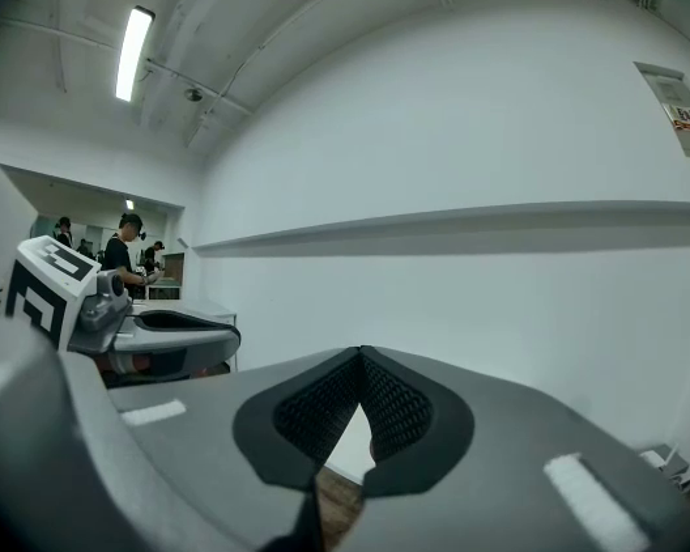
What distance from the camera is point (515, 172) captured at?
0.463 metres

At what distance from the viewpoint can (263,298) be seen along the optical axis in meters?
1.571

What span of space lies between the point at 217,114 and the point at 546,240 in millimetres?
3103

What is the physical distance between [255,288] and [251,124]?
5.664 feet

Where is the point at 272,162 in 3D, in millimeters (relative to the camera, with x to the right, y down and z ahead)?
(-564, -836, 1313)

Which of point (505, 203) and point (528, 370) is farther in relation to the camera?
point (528, 370)

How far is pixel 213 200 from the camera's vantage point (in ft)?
6.888

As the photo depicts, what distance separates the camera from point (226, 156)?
2022 mm

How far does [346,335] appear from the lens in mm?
1069

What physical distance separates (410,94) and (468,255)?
0.805m

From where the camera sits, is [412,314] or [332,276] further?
[332,276]

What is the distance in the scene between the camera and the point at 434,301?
79.7 centimetres

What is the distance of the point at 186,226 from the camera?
2608 millimetres

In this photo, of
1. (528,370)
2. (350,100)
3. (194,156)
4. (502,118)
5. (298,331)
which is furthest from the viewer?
(194,156)

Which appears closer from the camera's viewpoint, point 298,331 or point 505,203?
point 505,203

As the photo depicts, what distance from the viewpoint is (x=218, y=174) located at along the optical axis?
6.931 feet

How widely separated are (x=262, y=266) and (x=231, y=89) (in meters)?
1.822

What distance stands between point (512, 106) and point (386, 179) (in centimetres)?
60.7

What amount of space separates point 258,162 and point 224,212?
689mm

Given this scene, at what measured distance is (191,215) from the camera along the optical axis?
2.629 meters

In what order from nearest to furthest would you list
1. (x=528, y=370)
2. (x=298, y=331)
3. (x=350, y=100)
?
(x=528, y=370) → (x=350, y=100) → (x=298, y=331)

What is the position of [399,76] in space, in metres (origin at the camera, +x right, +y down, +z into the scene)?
(0.262, -1.037, 0.706)

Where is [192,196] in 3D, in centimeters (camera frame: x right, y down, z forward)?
(-244.8, -117.9, 260.1)
